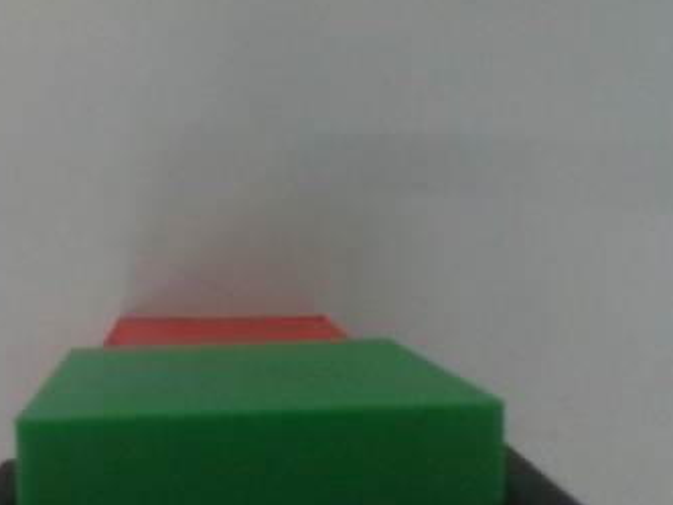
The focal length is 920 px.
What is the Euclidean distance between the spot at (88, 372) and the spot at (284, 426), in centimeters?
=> Somewhere around 4.7 centimeters.
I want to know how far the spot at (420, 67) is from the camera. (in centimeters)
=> Its depth is about 22.3 centimeters.
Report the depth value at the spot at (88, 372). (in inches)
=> It's about 5.1 inches away.
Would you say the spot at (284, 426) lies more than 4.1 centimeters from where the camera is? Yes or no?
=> Yes
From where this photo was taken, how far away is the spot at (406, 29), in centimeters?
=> It's about 22.2 centimeters away.
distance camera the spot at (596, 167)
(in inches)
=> The spot at (596, 167) sits about 9.1 inches away.
